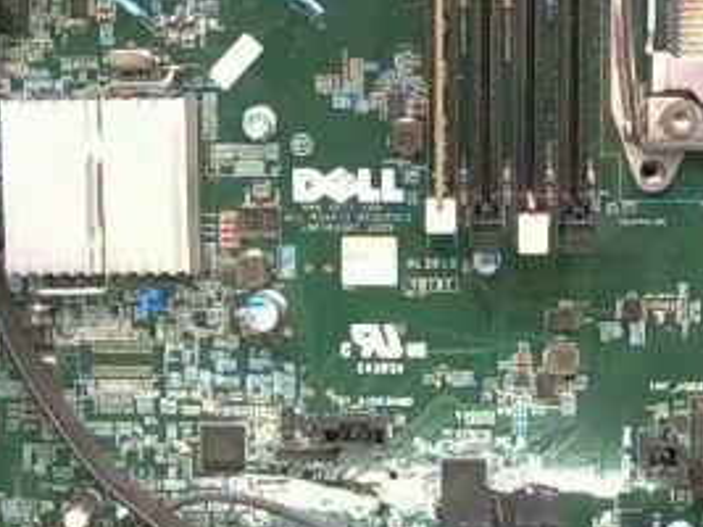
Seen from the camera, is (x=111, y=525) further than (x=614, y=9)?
Yes

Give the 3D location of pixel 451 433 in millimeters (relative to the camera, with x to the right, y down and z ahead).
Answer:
(25, 41, 253)

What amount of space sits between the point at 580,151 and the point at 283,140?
0.071 m

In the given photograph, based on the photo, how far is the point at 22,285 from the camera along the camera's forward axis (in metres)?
0.260

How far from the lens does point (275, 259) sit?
25.3 cm

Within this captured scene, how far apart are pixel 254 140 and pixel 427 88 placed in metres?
0.044

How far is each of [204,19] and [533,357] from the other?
113mm

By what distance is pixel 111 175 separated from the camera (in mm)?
244

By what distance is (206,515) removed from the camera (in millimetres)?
262

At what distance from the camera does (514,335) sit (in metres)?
0.249

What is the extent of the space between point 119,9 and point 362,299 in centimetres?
9.1

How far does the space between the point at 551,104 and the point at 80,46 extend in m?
0.114

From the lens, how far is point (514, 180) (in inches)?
9.45

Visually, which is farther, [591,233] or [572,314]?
[572,314]

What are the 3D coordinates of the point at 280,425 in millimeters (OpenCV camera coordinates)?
(-17, 39, 257)

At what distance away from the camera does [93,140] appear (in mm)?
246

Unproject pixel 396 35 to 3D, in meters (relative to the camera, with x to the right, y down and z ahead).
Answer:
(0.011, -0.054, 0.244)

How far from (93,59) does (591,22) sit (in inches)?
4.70

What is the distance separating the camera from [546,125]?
0.785 ft

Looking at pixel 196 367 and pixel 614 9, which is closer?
pixel 614 9

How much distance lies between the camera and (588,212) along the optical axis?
23.0 cm
